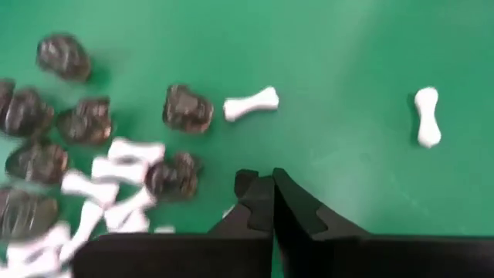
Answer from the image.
Operator: In this gripper-camera view, which is closer to the fingertips: the lone bone at (425,116) or the dark skull at (174,177)?
A: the lone bone B: the dark skull
Robot: B
Operator: To bring the white bone at (251,103) to the dark skull at (174,177), is the motion to the right or to the left in the image?
A: left B: right
Robot: A
Operator: If someone slid the dark skull at (174,177) over to the white bone at (251,103), would it travel up or down in the frame?
A: down B: up
Robot: B
